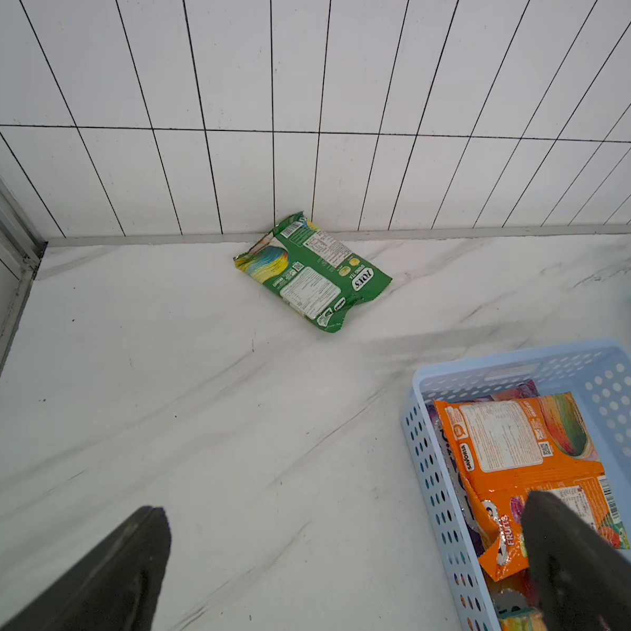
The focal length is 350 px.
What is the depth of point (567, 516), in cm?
7.8
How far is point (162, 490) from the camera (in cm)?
33.2
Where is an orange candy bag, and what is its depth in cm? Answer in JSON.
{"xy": [523, 448], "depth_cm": 32.7}
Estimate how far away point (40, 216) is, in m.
0.462
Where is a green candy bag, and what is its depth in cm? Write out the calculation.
Pixel: (298, 261)
Opposite edges: (264, 236), (356, 304)
Span in the image = sqrt((356 - 264)^2 + (304 - 236)^2) = 114 px
True span: about 15.8 cm
Distance from the camera = focal length * true span / span in the image = 350 * 15.8 / 114 = 48.5 cm
